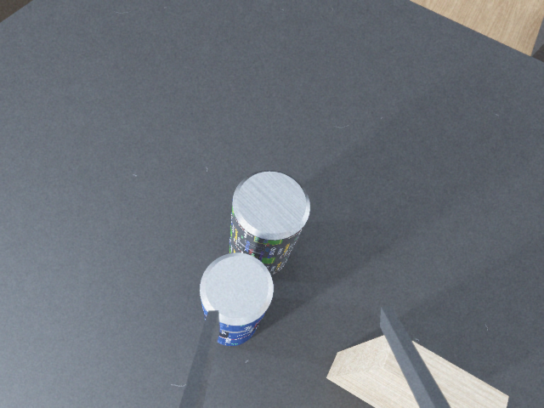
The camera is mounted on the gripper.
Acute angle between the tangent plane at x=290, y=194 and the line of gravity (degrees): 90 deg
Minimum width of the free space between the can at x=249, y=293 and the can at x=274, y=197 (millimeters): 21 mm
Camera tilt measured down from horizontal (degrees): 63 deg
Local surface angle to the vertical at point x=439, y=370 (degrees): 90 deg
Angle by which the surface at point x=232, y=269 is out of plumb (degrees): 90 deg
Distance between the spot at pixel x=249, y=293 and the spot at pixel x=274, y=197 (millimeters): 87 mm
